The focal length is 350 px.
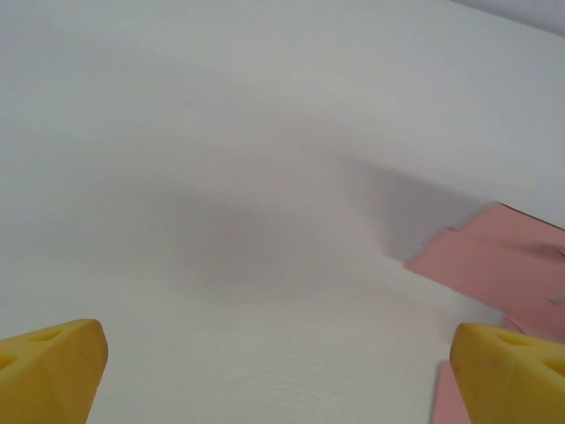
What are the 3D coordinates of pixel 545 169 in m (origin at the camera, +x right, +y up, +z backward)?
(0.273, 0.044, -0.352)

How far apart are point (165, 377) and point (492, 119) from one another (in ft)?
1.281

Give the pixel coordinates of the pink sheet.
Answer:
[503,265]

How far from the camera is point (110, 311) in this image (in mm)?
220

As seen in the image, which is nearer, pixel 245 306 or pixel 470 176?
pixel 245 306

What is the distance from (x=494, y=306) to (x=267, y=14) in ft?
1.138

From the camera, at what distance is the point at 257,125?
302 millimetres

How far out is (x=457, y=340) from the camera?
9.3 centimetres

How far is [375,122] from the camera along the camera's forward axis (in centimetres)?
33.1

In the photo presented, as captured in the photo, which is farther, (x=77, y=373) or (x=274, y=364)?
(x=274, y=364)

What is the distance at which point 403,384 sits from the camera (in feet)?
0.781

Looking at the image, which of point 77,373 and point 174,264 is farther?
point 174,264

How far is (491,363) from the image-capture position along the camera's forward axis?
0.078 metres

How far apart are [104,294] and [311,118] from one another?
220 mm

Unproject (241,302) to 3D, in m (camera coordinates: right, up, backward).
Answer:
(-0.026, -0.062, -0.239)

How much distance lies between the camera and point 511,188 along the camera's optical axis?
0.332 meters

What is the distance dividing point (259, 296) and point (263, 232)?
48 mm

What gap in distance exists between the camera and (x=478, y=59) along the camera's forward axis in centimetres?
40.4
